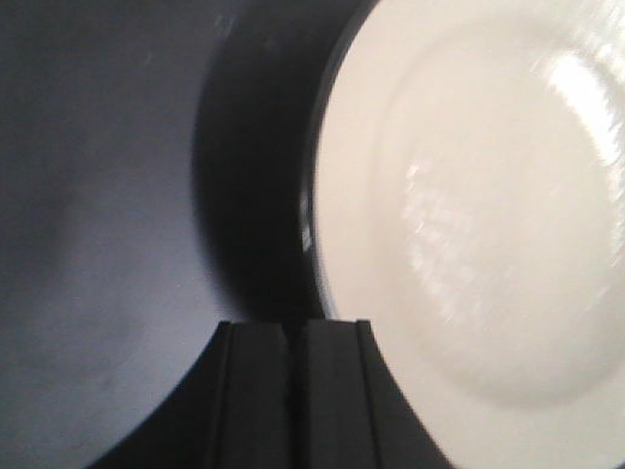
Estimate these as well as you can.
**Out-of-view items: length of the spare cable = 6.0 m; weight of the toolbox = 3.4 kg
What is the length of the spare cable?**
6.0 m

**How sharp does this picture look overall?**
Soft and a bit blurry

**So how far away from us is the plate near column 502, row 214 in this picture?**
10.3 inches

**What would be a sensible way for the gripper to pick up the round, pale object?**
Grip it gently by the rim and keep it level while lifting.

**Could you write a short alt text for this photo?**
A pale, round dish sits on a dark surface with dark gripper fingers at the bottom edge.

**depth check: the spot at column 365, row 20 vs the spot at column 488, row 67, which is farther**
The spot at column 488, row 67

